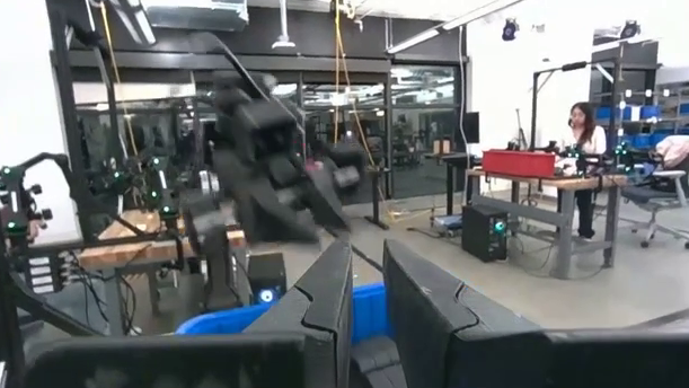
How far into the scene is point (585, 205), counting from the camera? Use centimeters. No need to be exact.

349 cm

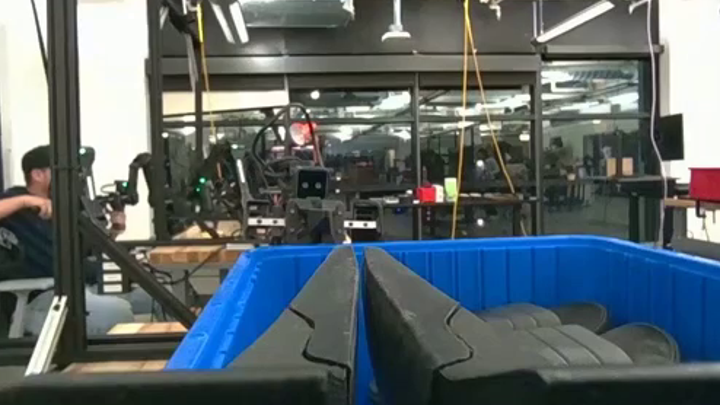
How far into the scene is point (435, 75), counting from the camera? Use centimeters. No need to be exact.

539 cm

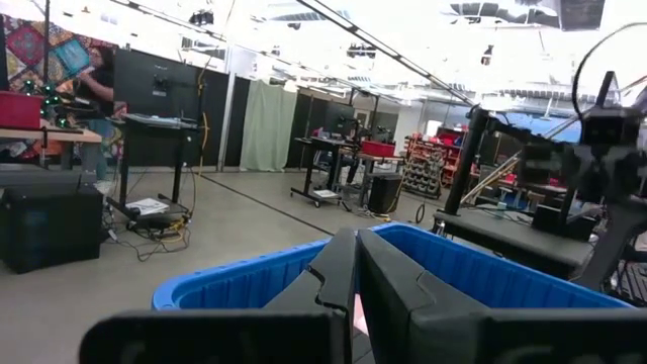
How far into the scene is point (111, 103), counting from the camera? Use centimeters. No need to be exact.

302 cm

